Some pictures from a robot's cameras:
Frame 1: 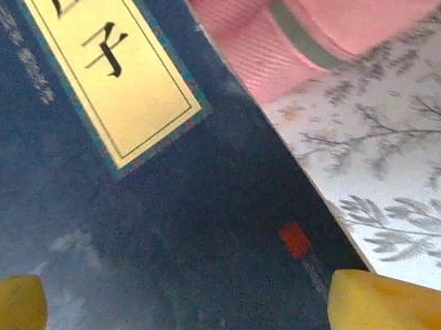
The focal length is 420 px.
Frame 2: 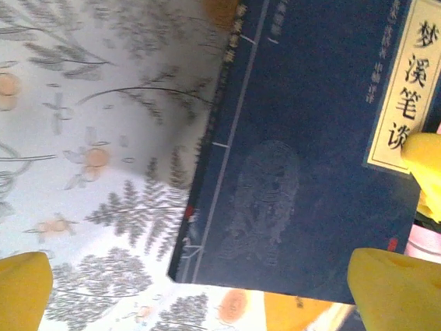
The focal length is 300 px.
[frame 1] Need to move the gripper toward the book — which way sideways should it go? left
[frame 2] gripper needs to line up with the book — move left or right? right
